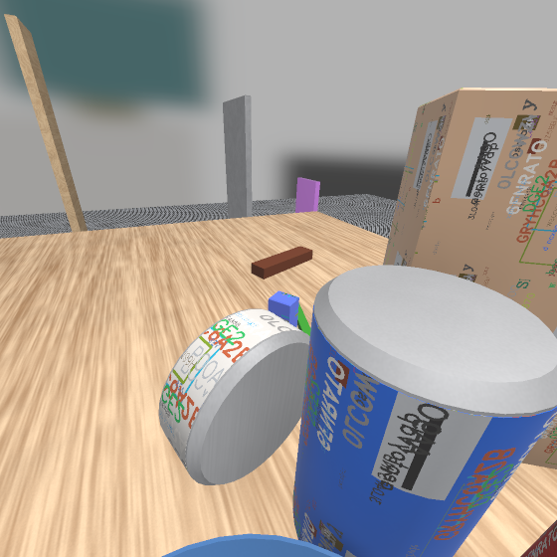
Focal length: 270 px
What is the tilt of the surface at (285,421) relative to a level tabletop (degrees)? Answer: 90°
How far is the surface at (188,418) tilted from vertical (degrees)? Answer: 30°
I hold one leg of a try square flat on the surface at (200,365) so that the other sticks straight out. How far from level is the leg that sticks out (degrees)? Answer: 53°
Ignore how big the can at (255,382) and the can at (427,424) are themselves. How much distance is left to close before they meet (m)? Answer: 0.016m
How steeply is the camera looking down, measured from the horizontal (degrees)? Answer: 27°
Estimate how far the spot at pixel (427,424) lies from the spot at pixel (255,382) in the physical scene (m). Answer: 0.075m
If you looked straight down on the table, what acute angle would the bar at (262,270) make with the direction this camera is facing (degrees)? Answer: 43°
